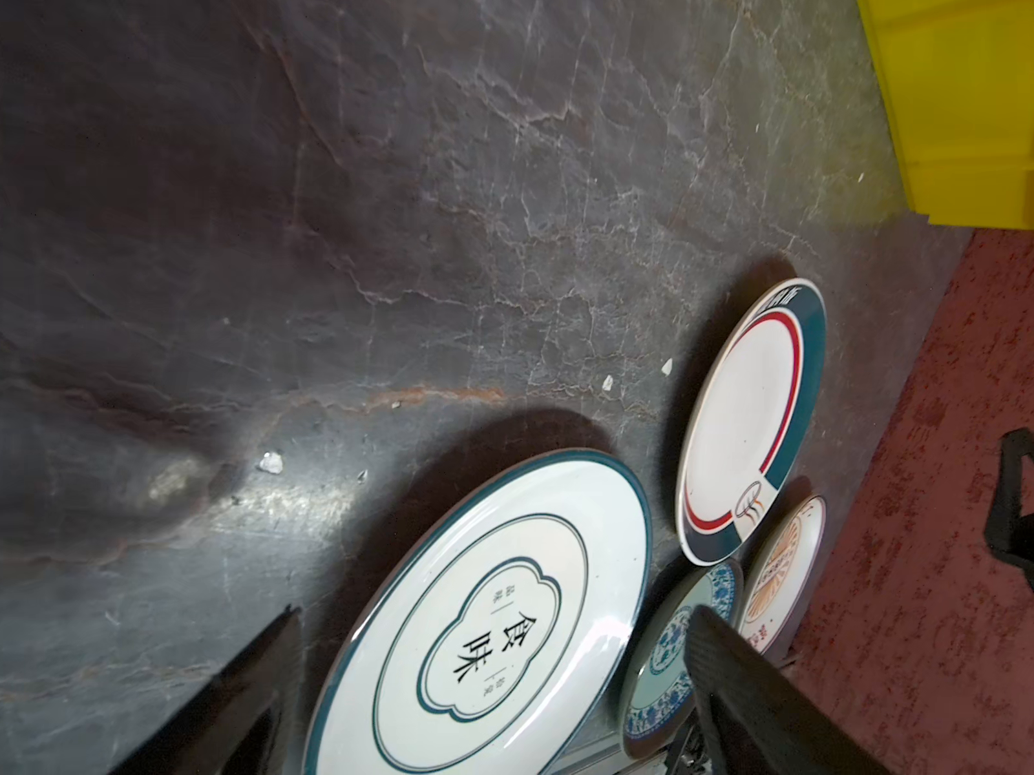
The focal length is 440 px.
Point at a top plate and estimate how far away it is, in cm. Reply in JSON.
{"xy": [760, 394], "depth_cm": 30.3}
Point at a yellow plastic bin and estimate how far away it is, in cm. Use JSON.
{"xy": [997, 73], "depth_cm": 25.0}
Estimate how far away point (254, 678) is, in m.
0.076
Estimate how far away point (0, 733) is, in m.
0.102
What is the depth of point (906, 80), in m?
0.280
